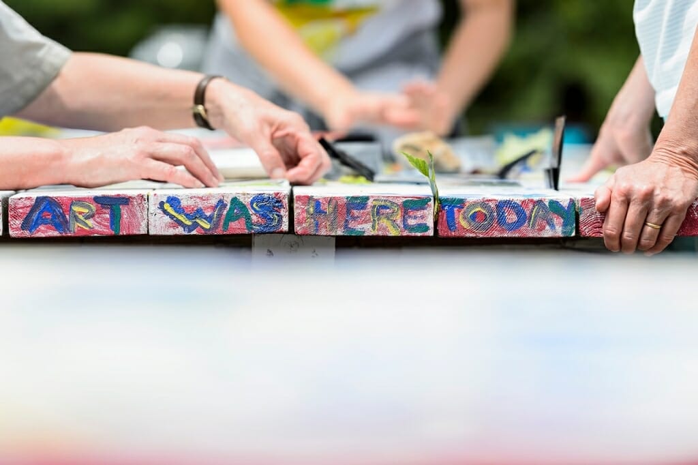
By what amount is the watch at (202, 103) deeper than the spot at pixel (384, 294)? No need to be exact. 570 mm
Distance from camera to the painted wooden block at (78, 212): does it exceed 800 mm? yes
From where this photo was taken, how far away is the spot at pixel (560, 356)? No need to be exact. 974 mm
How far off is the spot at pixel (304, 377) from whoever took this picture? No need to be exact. 976 mm
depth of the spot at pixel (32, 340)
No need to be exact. 984 mm
